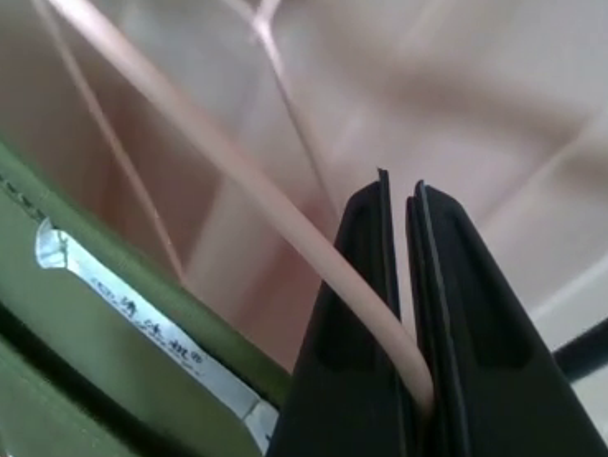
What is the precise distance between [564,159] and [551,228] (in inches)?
3.83

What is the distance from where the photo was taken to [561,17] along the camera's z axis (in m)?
0.341

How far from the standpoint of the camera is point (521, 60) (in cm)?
37.2

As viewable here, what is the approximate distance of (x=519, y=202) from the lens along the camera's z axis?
506mm

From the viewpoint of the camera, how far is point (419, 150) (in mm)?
463

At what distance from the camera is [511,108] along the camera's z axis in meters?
0.409

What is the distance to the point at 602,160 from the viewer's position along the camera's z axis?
1.485 ft

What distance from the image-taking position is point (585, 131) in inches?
16.81

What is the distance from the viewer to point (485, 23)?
35.6 cm

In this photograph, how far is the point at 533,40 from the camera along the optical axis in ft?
1.175

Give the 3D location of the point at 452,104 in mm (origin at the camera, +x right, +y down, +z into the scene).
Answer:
(119, -99, 417)

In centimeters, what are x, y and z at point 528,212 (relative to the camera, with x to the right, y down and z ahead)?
(22.8, -1.7, 52.1)

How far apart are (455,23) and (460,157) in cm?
13.1

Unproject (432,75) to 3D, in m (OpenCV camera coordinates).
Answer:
(0.099, -0.117, 0.399)

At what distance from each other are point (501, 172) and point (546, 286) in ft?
0.644
